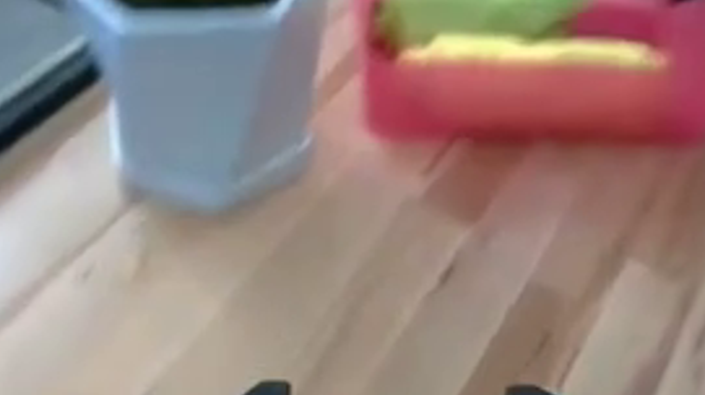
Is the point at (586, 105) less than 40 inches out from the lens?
Yes.
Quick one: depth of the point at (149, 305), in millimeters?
417 millimeters.
